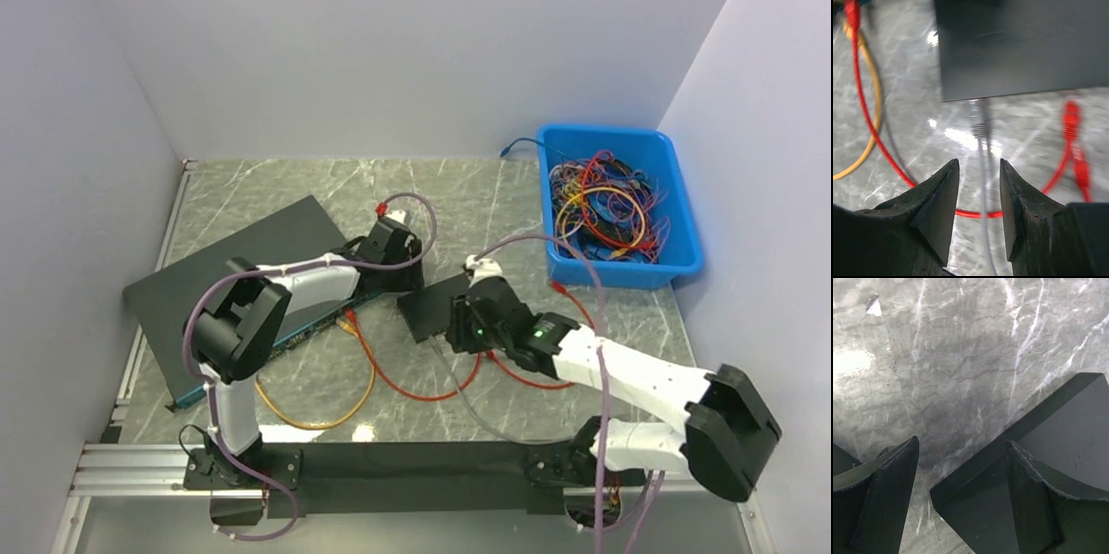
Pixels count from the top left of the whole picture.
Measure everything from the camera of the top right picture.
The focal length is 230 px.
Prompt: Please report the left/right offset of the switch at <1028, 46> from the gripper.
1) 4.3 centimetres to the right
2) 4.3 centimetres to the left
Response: 1

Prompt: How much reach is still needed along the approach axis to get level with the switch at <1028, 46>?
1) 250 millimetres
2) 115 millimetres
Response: 2

